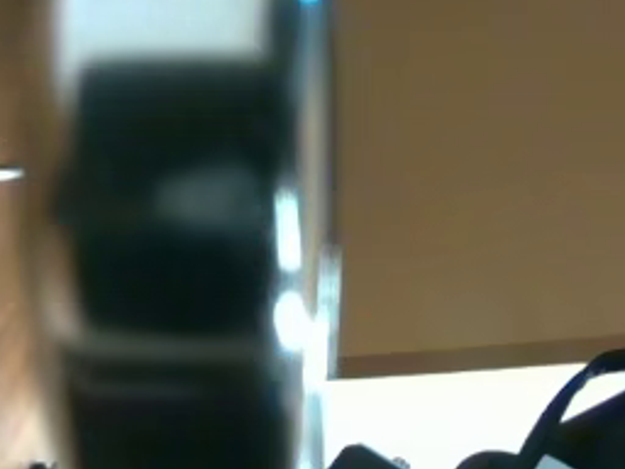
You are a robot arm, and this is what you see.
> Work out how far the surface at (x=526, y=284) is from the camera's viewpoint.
90.9 centimeters.
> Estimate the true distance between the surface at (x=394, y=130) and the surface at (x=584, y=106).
20.0 centimeters.
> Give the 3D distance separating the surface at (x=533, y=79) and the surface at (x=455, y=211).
15.8 centimeters.
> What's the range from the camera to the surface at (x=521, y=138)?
86.8 centimeters.
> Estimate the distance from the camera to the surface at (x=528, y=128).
86.6 centimeters.
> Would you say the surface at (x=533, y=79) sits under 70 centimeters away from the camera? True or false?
False.
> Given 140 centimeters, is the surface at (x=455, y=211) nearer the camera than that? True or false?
True.
